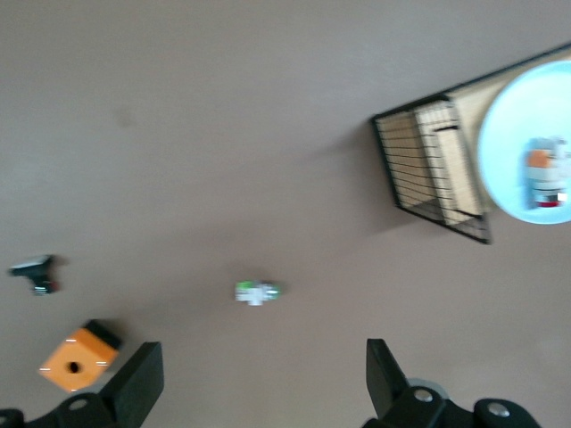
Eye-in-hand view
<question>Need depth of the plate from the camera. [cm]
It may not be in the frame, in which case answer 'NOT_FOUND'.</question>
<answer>40.4 centimetres or so.</answer>
